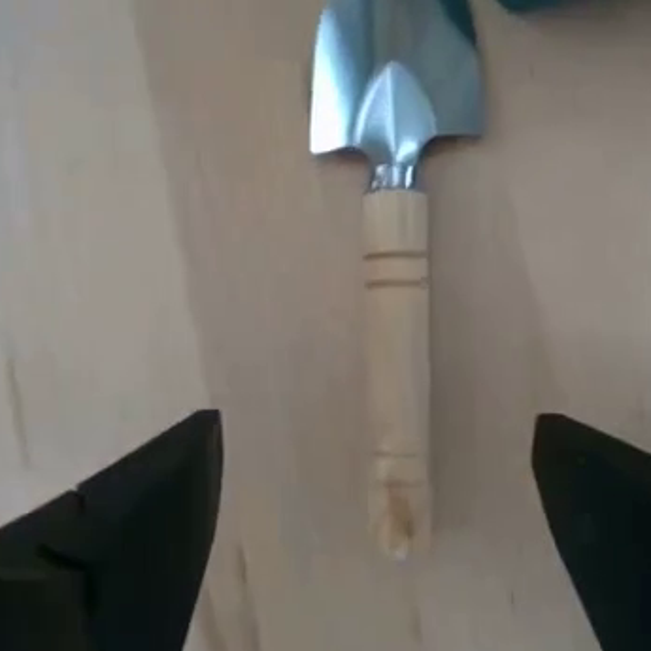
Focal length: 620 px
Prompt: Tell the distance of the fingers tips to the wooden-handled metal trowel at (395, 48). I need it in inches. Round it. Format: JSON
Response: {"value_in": 4}

